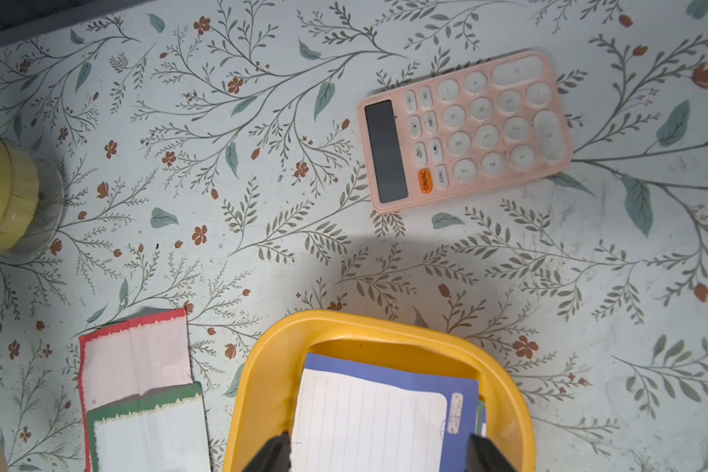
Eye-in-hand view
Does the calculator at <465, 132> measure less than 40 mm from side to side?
No
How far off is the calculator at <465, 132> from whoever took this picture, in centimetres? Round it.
24
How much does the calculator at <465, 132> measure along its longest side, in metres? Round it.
0.14
